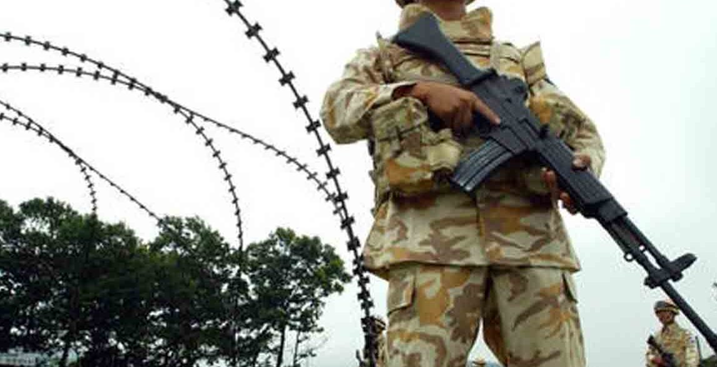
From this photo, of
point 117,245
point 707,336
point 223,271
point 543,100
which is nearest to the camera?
point 707,336

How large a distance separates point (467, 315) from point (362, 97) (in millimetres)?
853

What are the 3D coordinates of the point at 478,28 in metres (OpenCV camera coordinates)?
(0.49, -0.64, 3.08)

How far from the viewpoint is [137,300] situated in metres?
30.9

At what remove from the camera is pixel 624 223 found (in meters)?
2.62

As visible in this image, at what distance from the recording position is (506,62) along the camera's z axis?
3.05 meters

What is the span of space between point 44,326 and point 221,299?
2501 cm

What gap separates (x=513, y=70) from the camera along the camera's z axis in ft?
9.99

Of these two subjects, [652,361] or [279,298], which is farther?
[279,298]

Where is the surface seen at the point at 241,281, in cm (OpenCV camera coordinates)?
(-107, 90, 677)

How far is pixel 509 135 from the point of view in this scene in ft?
8.84

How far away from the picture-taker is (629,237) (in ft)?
8.51

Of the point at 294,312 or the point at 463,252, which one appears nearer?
the point at 463,252

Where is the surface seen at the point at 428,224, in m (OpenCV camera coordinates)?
(0.25, 0.15, 2.65)

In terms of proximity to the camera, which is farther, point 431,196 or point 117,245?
point 117,245

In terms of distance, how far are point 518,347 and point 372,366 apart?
1.87 meters

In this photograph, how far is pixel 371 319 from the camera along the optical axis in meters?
4.37

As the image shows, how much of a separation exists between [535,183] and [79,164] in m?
4.76

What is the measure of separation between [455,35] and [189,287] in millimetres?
27499

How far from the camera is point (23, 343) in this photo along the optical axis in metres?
29.5

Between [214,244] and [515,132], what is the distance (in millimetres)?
21953

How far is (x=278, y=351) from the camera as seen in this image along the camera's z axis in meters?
34.9

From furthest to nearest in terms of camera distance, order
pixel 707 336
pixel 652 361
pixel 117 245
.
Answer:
pixel 117 245 > pixel 652 361 > pixel 707 336
